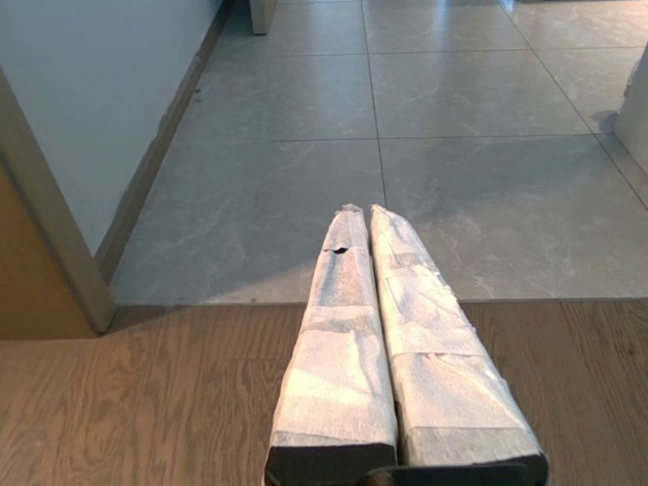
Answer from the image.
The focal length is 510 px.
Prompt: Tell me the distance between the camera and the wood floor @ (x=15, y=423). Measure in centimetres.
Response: 83.0cm

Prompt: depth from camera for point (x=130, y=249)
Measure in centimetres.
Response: 112.7cm

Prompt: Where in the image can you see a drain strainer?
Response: No drain strainer visible

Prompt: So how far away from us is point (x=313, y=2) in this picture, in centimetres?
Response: 237.8cm

